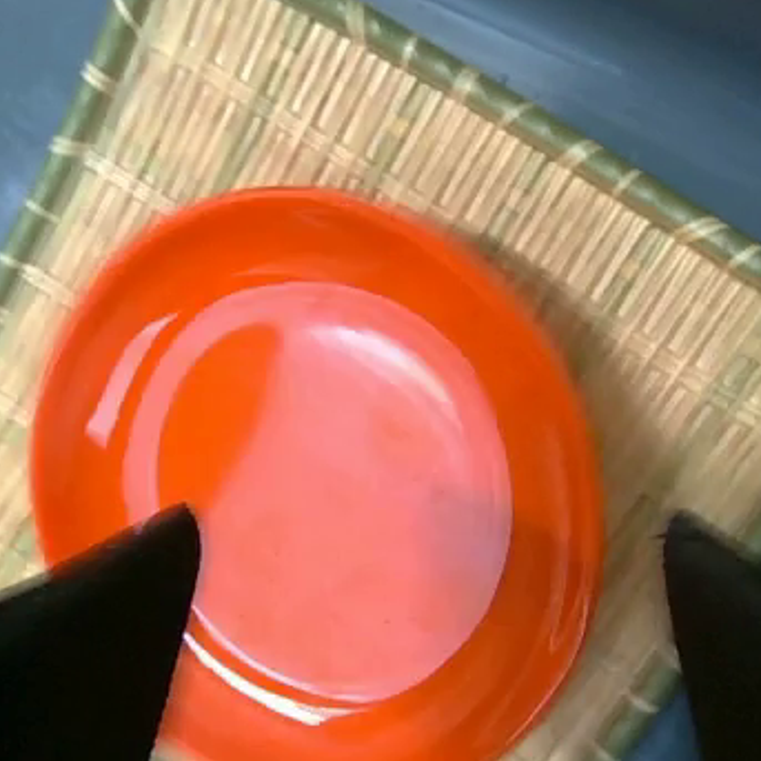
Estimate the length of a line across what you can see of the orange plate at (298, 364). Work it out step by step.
Actual size ≈ 14.5 cm
Edges: (154, 224), (494, 760)
Size in pixels = √((494 - 154)² + (760 - 224)²) = 635 px
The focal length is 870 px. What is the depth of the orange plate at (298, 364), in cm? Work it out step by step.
Depth = focal length × actual size / size in pixels = 870 × 14.5 / 635 = 19.9 cm
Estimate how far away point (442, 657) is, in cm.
21.3
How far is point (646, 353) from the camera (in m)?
0.206
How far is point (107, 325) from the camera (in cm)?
21.4
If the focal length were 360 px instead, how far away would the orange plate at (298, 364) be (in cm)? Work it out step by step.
Depth = focal length × actual size / size in pixels = 360 × 14.5 / 635 = 8.2 cm
